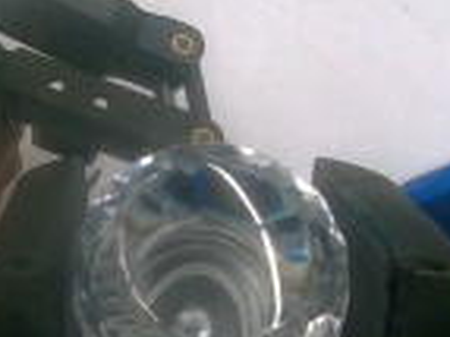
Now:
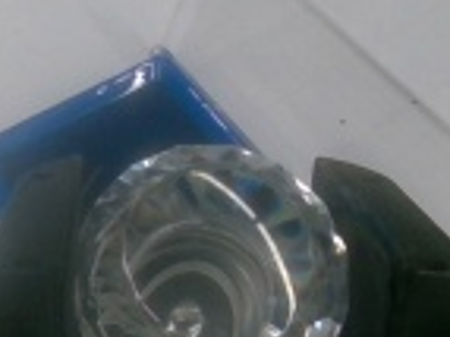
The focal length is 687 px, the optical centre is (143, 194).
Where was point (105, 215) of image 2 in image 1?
on the gripper
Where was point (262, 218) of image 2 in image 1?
moved
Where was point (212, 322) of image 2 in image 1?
moved
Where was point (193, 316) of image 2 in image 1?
moved
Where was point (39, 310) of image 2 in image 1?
on the gripper
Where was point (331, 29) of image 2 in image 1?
out of view
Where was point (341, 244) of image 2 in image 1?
on the gripper
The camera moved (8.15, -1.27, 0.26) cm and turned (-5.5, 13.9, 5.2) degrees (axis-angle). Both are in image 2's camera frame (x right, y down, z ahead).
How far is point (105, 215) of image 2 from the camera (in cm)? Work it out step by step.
Same point in image 1: it moves with the camera, so can't triangulate
Depth ≈ 8.6 cm
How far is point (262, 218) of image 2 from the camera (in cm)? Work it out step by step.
Same point in image 1: it moved, so can't triangulate
Depth ≈ 8.5 cm
